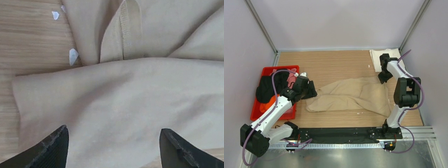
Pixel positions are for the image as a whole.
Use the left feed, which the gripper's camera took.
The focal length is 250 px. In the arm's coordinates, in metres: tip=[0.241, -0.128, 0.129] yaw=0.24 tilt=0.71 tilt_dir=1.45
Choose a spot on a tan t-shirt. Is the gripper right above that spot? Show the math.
Tan t-shirt: at (171, 113)
Where the gripper would land: (84, 97)
Error right in the picture ≈ 0.102 m
Error up in the picture ≈ -0.026 m
Picture right, in the arm's axes = (cos(yaw), sin(yaw)) = (cos(0.24), sin(0.24)) = (0.971, 0.238)
Picture up, in the arm's axes = (-sin(yaw), cos(yaw)) = (-0.238, 0.971)
Move = error right × picture right + error up × picture up = 0.102 × (0.971, 0.238) + (-0.026) × (-0.238, 0.971) = (0.105, -0.001) m
Target = tip + move = (0.241, -0.128) + (0.105, -0.001) = (0.346, -0.129) m
Length of the move = √(0.105² + (-0.001)²) = 0.105 m
Lined up (within 0.02 m)? 0.105 ≥ 0.02, so no
